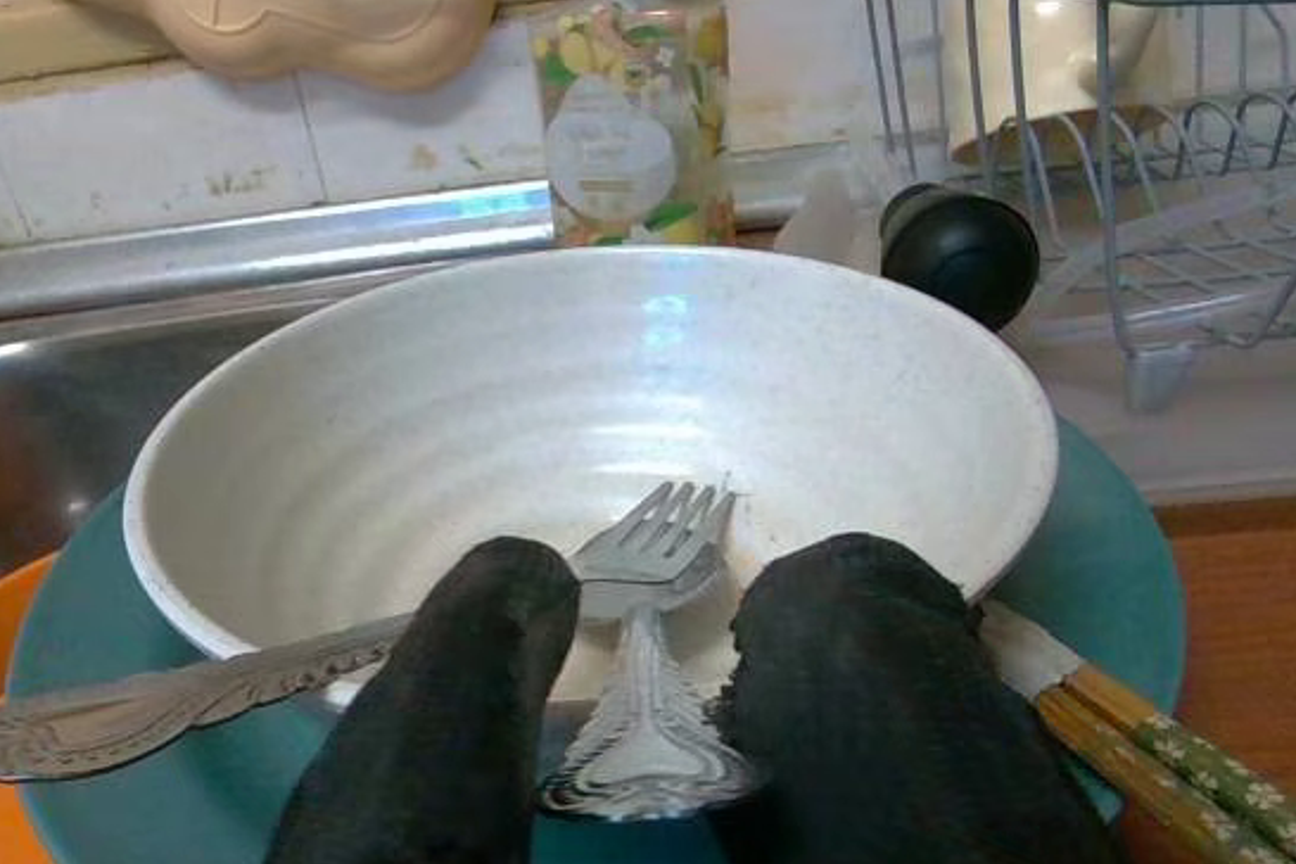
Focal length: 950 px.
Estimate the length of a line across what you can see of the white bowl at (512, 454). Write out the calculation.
True span: about 15.7 cm
Edges: (152, 434), (1050, 486)
Span in pixels = sqrt((1050 - 152)^2 + (486 - 434)^2) = 900 px
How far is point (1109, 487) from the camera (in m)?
0.198
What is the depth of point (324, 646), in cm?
12.9
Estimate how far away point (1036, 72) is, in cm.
36.2
